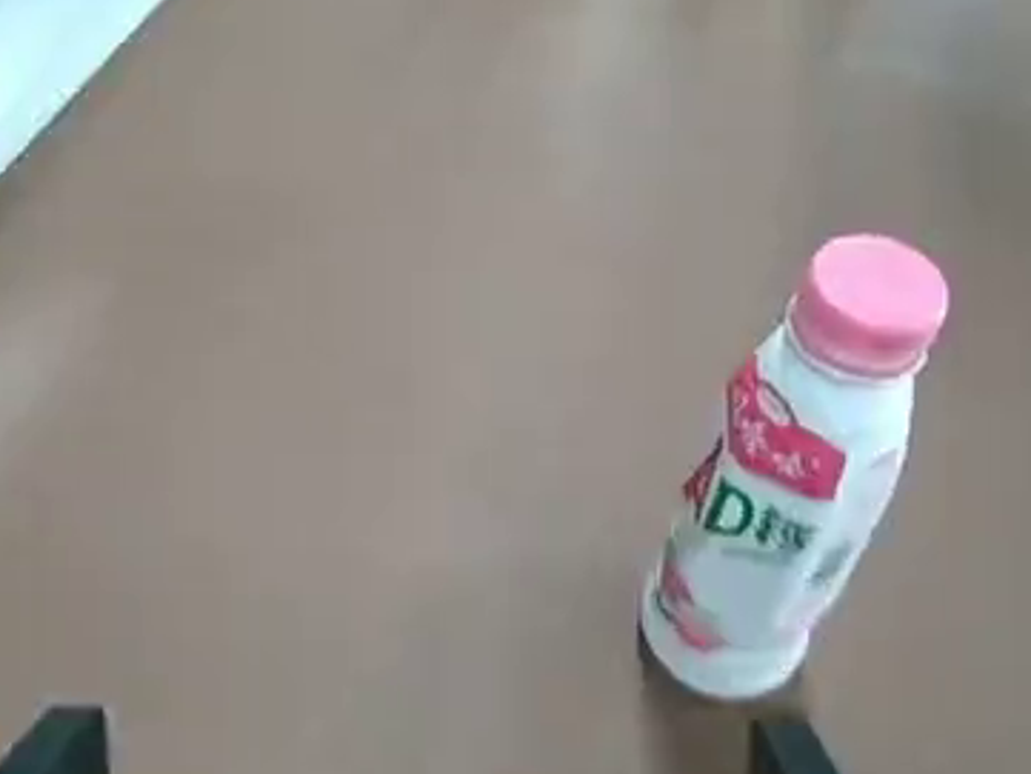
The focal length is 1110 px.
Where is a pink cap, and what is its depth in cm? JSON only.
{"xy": [875, 298], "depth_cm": 30.4}
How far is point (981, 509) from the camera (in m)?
0.511
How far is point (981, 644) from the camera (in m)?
0.464
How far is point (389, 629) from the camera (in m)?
0.445
